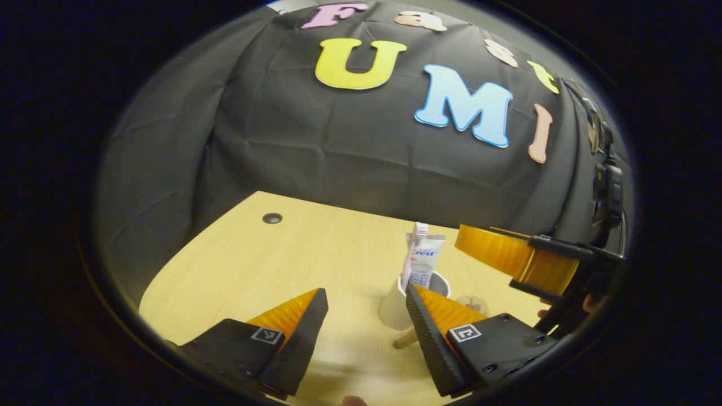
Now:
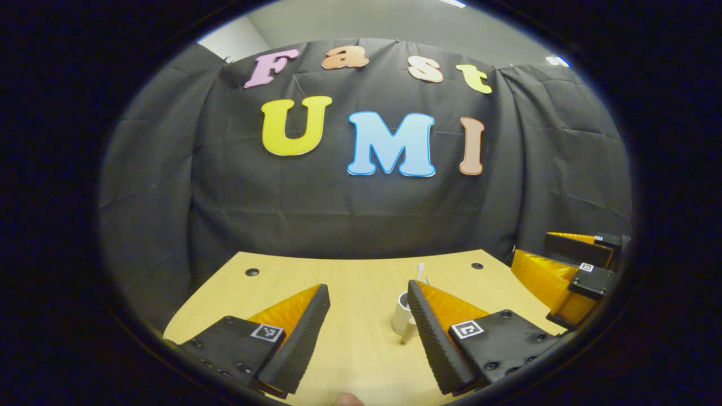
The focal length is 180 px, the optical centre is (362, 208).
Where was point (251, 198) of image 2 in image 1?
[289, 131]
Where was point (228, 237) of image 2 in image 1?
[247, 173]
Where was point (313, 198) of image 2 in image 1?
[366, 141]
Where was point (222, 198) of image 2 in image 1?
[252, 129]
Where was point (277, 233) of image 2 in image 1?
[312, 174]
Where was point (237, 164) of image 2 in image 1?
[278, 93]
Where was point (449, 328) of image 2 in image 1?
on the gripper
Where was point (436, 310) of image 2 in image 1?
on the gripper
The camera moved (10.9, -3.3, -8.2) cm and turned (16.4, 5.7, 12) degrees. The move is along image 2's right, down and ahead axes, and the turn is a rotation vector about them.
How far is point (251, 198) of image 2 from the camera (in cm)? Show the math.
Same point in image 1: (289, 131)
Lens distortion: too large to triangulate
Estimated depth ≈ 66.1 cm
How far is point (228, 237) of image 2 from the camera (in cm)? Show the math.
Same point in image 1: (247, 173)
Lens distortion: too large to triangulate
Estimated depth ≈ 67.8 cm
